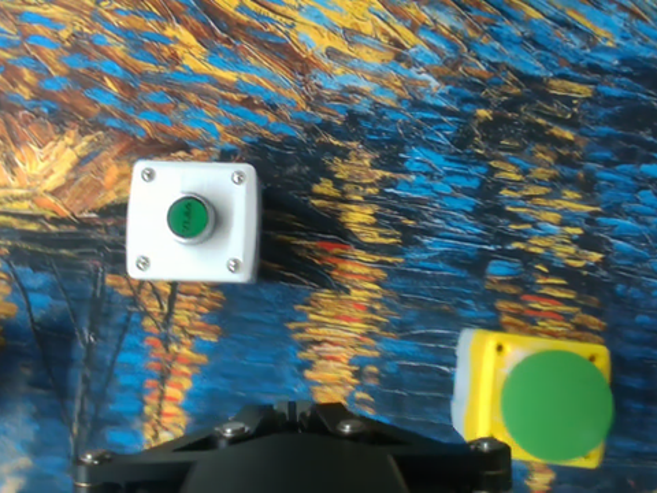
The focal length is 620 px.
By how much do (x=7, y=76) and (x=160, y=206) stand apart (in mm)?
179

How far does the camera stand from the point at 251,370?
42.0 centimetres

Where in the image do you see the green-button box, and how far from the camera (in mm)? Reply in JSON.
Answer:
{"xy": [193, 221], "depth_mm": 344}

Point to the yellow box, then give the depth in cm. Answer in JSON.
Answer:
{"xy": [535, 399], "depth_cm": 34.4}

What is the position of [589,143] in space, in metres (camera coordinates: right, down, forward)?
(0.183, -0.073, 0.444)

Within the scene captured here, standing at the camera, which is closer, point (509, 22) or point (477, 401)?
point (477, 401)

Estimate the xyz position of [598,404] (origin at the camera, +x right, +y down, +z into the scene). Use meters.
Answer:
(0.147, 0.086, 0.345)

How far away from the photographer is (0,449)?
0.409 metres

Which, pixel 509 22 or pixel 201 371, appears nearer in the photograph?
pixel 201 371

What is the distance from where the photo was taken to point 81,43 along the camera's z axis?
0.434 meters

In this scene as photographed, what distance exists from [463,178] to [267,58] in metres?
0.163

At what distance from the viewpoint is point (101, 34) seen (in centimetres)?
43.5

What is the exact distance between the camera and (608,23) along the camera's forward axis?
452 millimetres

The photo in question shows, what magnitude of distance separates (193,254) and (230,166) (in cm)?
5.6

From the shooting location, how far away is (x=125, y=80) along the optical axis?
0.433 metres

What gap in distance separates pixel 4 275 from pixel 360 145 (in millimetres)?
262

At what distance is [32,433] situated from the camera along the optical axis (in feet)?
1.347

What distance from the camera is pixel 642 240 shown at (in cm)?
43.9

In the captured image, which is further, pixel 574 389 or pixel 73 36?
pixel 73 36
